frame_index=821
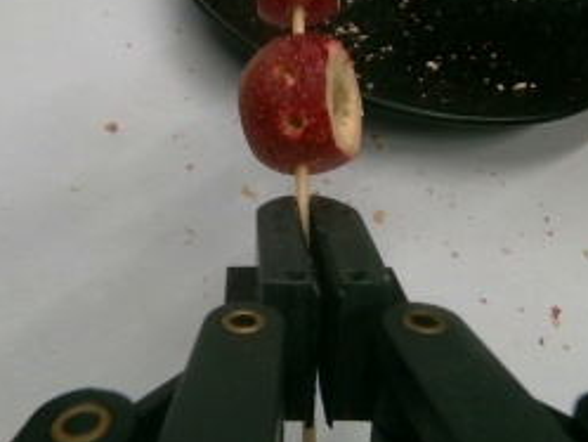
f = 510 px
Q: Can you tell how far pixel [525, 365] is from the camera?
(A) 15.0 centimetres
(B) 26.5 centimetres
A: (A) 15.0 centimetres
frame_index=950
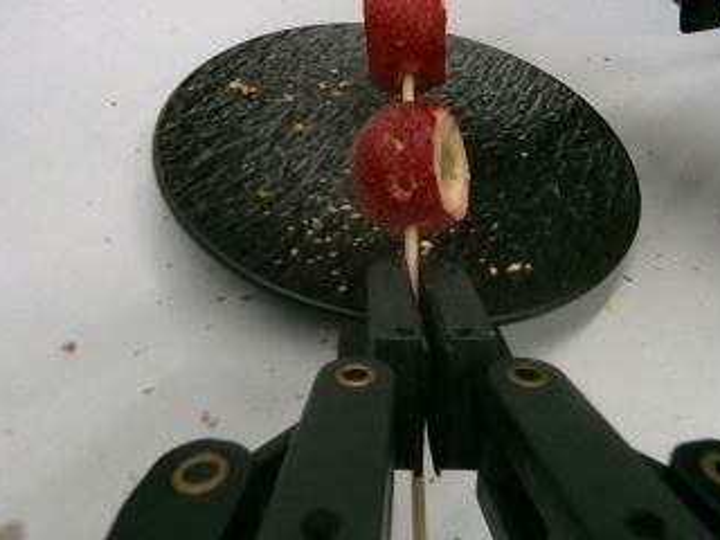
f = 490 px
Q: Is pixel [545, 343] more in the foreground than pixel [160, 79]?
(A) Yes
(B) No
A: (A) Yes
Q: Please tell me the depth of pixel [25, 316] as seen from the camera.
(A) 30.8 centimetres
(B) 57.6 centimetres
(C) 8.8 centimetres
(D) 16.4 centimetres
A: (D) 16.4 centimetres
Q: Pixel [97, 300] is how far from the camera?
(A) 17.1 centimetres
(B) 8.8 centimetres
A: (A) 17.1 centimetres
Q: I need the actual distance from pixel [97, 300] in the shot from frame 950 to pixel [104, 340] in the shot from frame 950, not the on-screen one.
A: 1.8 centimetres
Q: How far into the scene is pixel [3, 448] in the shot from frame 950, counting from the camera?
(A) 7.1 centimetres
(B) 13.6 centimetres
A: (B) 13.6 centimetres
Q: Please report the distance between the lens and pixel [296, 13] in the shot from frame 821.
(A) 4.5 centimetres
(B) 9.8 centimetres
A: (B) 9.8 centimetres
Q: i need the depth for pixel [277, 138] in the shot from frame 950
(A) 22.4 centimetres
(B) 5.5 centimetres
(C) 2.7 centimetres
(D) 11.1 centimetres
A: (A) 22.4 centimetres
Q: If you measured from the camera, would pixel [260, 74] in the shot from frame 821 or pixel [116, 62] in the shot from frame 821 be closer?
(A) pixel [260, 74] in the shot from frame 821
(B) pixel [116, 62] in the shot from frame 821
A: (A) pixel [260, 74] in the shot from frame 821
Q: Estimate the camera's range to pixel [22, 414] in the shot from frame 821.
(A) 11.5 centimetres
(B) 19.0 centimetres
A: (A) 11.5 centimetres
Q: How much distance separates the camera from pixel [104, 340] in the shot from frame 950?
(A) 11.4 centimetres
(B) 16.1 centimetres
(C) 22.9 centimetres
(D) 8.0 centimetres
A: (B) 16.1 centimetres
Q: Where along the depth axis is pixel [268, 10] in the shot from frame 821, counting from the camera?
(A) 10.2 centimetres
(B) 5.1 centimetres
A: (A) 10.2 centimetres
